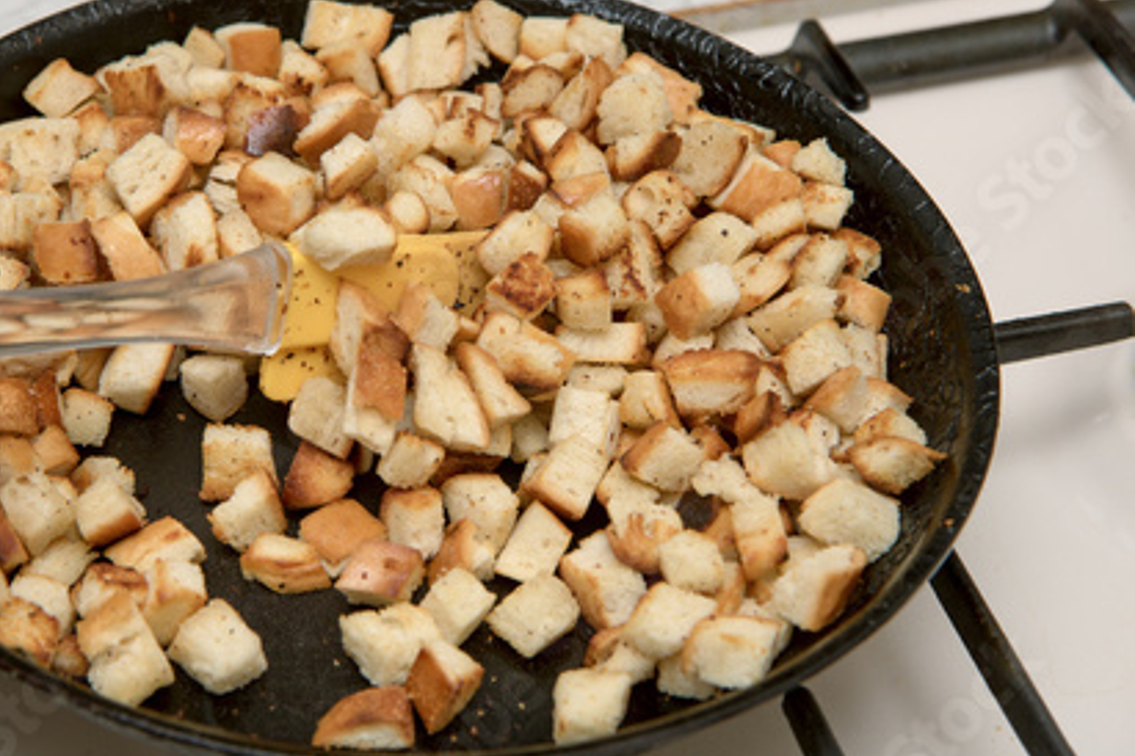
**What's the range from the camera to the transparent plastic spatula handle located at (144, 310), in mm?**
Roughly 476 millimeters.

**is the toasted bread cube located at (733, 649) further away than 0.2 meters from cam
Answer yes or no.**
Yes

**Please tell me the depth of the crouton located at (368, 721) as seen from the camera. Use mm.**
Depth: 466 millimeters.

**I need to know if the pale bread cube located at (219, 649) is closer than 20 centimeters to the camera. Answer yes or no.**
No

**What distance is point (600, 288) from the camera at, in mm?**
Looks like 533 millimeters.

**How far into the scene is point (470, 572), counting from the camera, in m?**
Approximately 0.505 meters.

